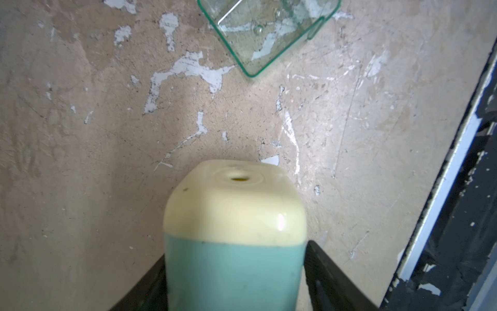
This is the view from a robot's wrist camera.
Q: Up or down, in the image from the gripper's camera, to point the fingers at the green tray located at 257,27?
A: Up
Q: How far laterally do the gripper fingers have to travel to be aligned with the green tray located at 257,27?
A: 0.8 cm right
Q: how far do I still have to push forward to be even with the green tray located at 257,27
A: About 8.2 cm
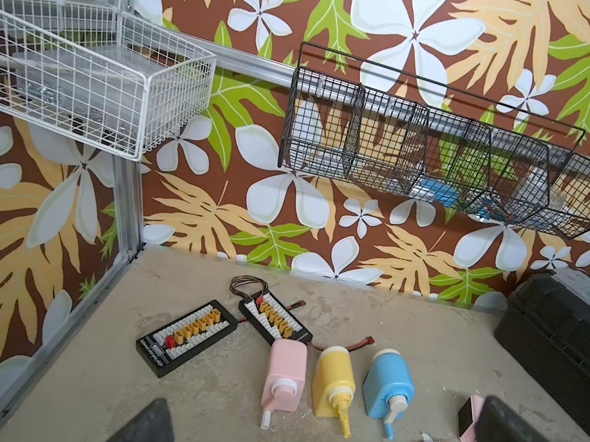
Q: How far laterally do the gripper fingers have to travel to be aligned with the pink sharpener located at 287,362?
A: 5.9 cm left
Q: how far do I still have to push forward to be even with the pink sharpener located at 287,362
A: About 25.8 cm
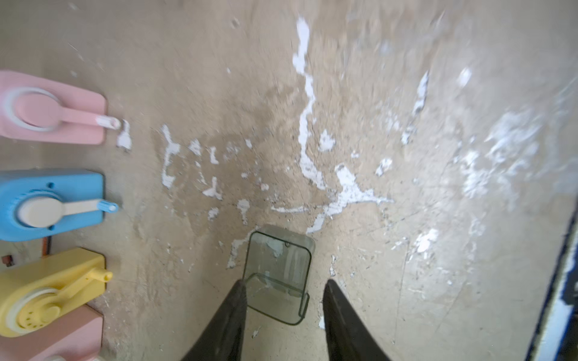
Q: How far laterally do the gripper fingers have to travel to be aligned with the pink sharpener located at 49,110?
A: 21.2 cm left
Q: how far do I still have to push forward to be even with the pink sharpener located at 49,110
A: About 12.3 cm
